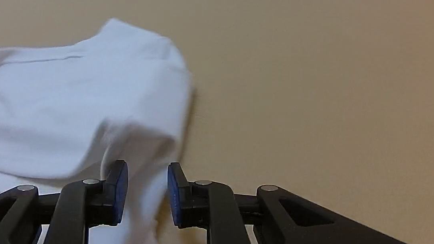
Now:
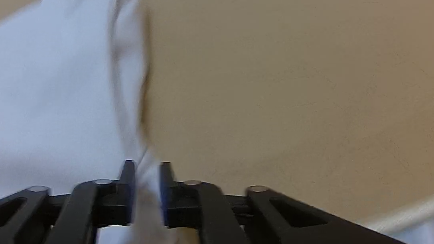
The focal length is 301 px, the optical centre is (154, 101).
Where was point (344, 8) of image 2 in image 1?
[378, 129]
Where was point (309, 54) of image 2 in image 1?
[327, 173]
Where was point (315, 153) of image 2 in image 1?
out of view
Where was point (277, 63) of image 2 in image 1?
[293, 175]
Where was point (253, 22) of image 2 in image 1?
[284, 126]
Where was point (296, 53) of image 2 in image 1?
[315, 169]
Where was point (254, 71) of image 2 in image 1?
[268, 178]
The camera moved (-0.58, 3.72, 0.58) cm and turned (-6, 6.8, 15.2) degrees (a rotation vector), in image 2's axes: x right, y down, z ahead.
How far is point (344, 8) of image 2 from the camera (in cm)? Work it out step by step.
In image 1: (378, 129)
Lens distortion: too large to triangulate
Depth by eye ≈ 22.4 cm
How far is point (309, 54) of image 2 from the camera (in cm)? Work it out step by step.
In image 1: (327, 173)
Lens distortion: too large to triangulate
Depth by eye ≈ 21.2 cm
